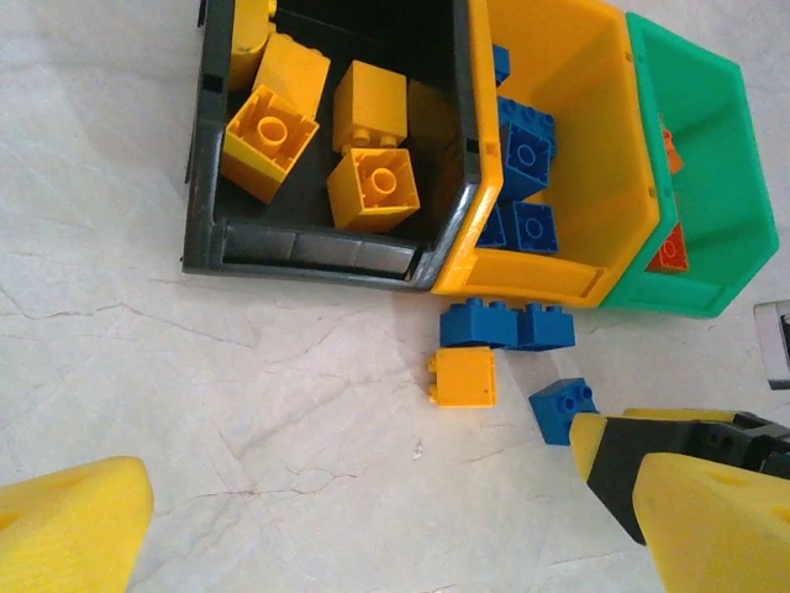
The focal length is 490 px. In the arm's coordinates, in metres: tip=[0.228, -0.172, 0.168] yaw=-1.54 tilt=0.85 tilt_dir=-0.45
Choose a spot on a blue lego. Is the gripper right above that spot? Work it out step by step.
Blue lego: at (556, 404)
Going straight down, the gripper lands at: (237, 454)
Gap right in the picture ≈ 0.179 m
Gap up in the picture ≈ 0.025 m
Picture right, in the arm's axes = (cos(yaw), sin(yaw)) = (cos(-1.54), sin(-1.54)) = (0.031, -1.000)
Picture up, in the arm's axes = (-sin(yaw), cos(yaw)) = (1.000, 0.031)
Move = gap right × picture right + gap up × picture up = 0.179 × (0.031, -1.000) + 0.025 × (1.000, 0.031) = (0.031, -0.178) m
New position = tip + move = (0.228, -0.172) + (0.031, -0.178) = (0.259, -0.350) m
Distance to move = √(0.031² + (-0.178)²) = 0.181 m
Lined up (within 0.02 m)? 0.181 ≥ 0.02, so no
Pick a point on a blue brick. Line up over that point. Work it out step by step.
Blue brick: at (527, 222)
Going straight down, the gripper lands at: (237, 454)
Gap right in the picture ≈ 0.159 m
Gap up in the picture ≈ 0.134 m
Picture right, in the arm's axes = (cos(yaw), sin(yaw)) = (cos(-1.54), sin(-1.54)) = (0.031, -1.000)
Picture up, in the arm's axes = (-sin(yaw), cos(yaw)) = (1.000, 0.031)
Move = gap right × picture right + gap up × picture up = 0.159 × (0.031, -1.000) + 0.134 × (1.000, 0.031) = (0.139, -0.155) m
New position = tip + move = (0.228, -0.172) + (0.139, -0.155) = (0.367, -0.327) m
Distance to move = √(0.139² + (-0.155)²) = 0.208 m
Lined up before the move (within 0.02 m)? 0.208 ≥ 0.02, so no
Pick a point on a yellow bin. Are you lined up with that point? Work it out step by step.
Yellow bin: at (572, 61)
Going straight down, the gripper lands at: (237, 454)
Gap right in the picture ≈ 0.186 m
Gap up in the picture ≈ 0.244 m
Picture right, in the arm's axes = (cos(yaw), sin(yaw)) = (cos(-1.54), sin(-1.54)) = (0.031, -1.000)
Picture up, in the arm's axes = (-sin(yaw), cos(yaw)) = (1.000, 0.031)
Move = gap right × picture right + gap up × picture up = 0.186 × (0.031, -1.000) + 0.244 × (1.000, 0.031) = (0.250, -0.178) m
New position = tip + move = (0.228, -0.172) + (0.250, -0.178) = (0.478, -0.350) m
Distance to move = √(0.250² + (-0.178)²) = 0.307 m
Lined up (within 0.02 m)? 0.307 ≥ 0.02, so no
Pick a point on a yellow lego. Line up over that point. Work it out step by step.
Yellow lego: at (372, 93)
Going straight down, the gripper lands at: (237, 454)
Gap right in the picture ≈ 0.048 m
Gap up in the picture ≈ 0.183 m
Picture right, in the arm's axes = (cos(yaw), sin(yaw)) = (cos(-1.54), sin(-1.54)) = (0.031, -1.000)
Picture up, in the arm's axes = (-sin(yaw), cos(yaw)) = (1.000, 0.031)
Move = gap right × picture right + gap up × picture up = 0.048 × (0.031, -1.000) + 0.183 × (1.000, 0.031) = (0.184, -0.042) m
New position = tip + move = (0.228, -0.172) + (0.184, -0.042) = (0.412, -0.214) m
Distance to move = √(0.184² + (-0.042)²) = 0.189 m
Lined up before the move (within 0.02 m)? 0.189 ≥ 0.02, so no
